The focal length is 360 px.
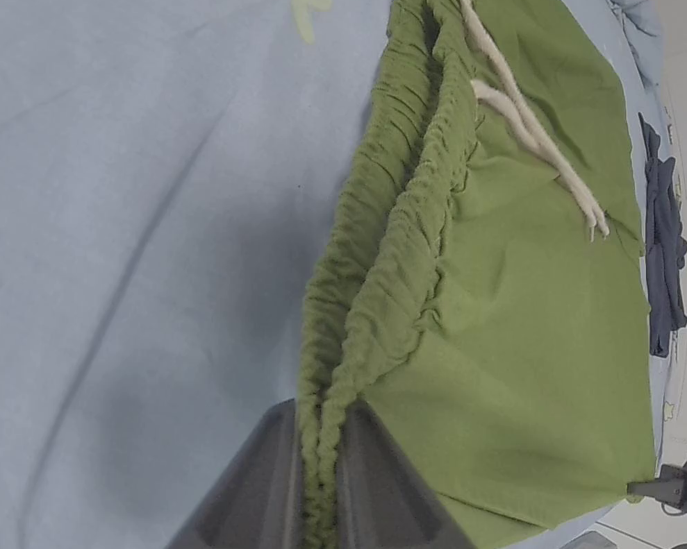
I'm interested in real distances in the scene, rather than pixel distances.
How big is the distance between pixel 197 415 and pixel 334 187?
0.09m

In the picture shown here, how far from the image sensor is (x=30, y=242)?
75 millimetres

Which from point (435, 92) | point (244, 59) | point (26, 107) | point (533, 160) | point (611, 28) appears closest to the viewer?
point (26, 107)

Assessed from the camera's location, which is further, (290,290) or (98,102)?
(290,290)

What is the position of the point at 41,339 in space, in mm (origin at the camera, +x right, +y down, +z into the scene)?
(-80, 20, 77)

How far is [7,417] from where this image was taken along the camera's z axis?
71mm

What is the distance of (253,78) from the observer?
11.1cm

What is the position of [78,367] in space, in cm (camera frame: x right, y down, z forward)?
(-7.2, 2.8, 8.4)

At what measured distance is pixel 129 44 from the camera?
0.09 meters

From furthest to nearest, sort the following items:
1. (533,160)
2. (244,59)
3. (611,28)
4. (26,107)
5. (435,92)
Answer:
(611,28) → (533,160) → (435,92) → (244,59) → (26,107)

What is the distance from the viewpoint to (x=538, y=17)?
21.1 cm

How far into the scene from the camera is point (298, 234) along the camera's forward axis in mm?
124

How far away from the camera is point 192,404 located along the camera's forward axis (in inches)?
4.07

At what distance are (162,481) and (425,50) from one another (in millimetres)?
203

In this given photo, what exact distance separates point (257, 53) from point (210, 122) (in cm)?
3.4

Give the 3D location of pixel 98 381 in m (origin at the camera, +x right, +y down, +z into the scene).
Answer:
(-0.068, 0.032, 0.087)

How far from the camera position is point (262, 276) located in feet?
0.38

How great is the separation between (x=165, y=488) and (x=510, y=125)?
22.1 centimetres

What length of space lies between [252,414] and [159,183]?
0.08 metres

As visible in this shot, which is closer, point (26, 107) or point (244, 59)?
point (26, 107)

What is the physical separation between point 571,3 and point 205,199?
554 millimetres

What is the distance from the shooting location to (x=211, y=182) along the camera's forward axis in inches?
4.11
